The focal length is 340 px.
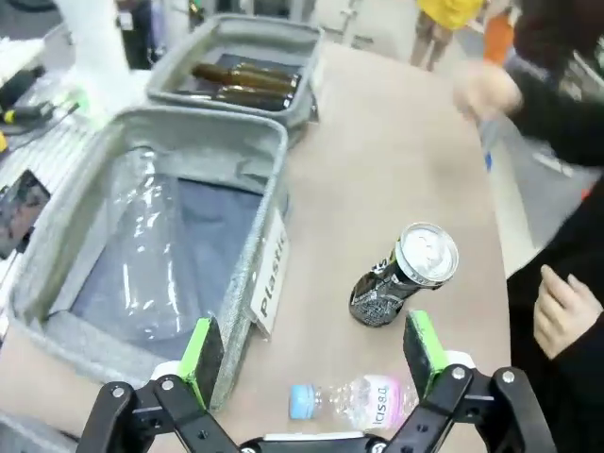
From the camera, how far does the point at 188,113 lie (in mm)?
354

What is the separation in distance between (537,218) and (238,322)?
234.3 cm

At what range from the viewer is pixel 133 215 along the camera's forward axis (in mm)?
368

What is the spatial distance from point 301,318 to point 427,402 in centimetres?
27.6

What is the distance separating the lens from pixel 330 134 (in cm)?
51.9

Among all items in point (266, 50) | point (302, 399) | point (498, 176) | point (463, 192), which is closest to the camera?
point (302, 399)

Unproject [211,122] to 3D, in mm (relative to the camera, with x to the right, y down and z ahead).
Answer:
(-102, -127, 362)

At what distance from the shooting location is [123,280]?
33.4 centimetres

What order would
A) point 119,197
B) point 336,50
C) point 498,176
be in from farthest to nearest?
point 498,176, point 336,50, point 119,197

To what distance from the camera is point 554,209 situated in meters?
2.026

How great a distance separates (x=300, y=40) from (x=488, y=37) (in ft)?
6.707

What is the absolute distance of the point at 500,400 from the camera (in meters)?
0.079

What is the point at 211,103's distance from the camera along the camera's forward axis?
0.401 metres

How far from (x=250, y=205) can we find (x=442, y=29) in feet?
6.932

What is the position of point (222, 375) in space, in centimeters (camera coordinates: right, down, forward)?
(-5.9, 10.4, 23.5)

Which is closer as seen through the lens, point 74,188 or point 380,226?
point 74,188

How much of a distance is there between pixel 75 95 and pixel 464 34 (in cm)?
464.3

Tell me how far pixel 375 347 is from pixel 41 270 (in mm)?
353

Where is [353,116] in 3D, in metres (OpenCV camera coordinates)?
(0.087, -0.201, 0.554)

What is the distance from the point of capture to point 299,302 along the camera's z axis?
36.2cm

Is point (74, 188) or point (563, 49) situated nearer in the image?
point (74, 188)

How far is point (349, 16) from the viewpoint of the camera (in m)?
1.742
